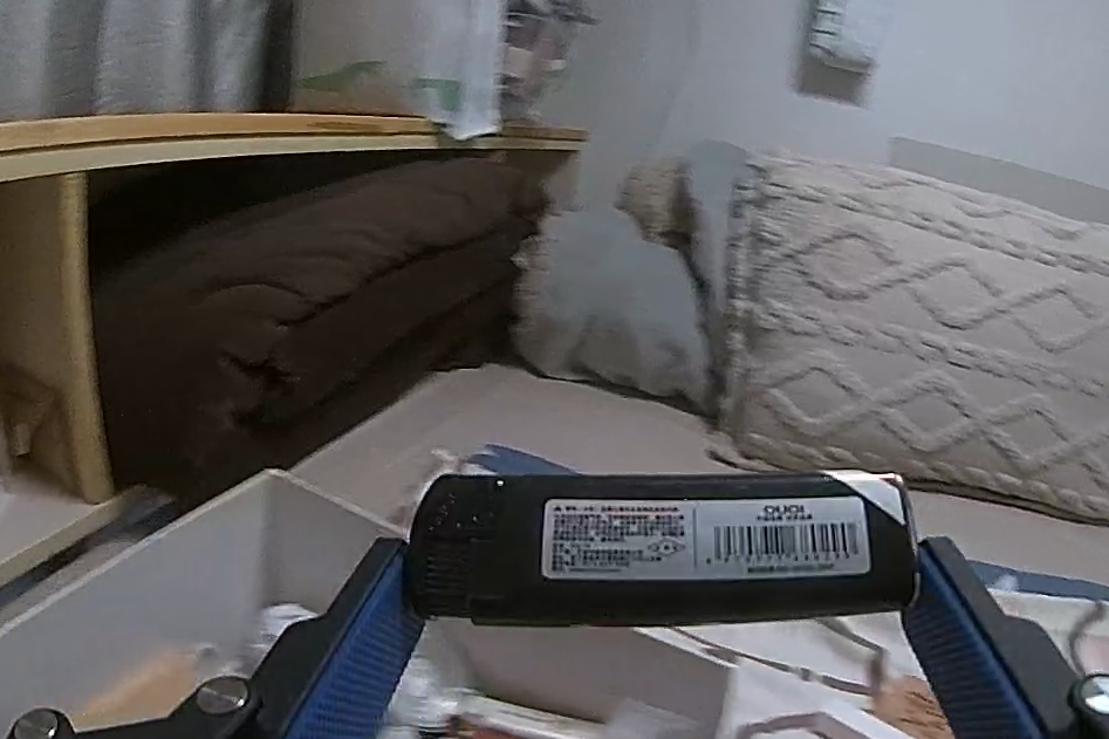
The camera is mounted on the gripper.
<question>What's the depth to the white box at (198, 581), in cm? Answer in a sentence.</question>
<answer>The estimated depth of the white box at (198, 581) from the camera is 29.1cm.</answer>
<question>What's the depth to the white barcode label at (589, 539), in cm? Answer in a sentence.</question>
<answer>The estimated depth of the white barcode label at (589, 539) from the camera is 10.6cm.</answer>
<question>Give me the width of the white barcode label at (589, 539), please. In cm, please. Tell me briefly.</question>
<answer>The width of the white barcode label at (589, 539) is 1.2cm.</answer>
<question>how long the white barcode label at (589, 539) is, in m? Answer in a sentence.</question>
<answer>The true length of the white barcode label at (589, 539), not its pixel size, is 0.049m.</answer>
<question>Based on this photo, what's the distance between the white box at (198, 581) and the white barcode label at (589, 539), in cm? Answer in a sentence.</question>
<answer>The direct distance between the white box at (198, 581) and the white barcode label at (589, 539) works out to 29.5cm.</answer>
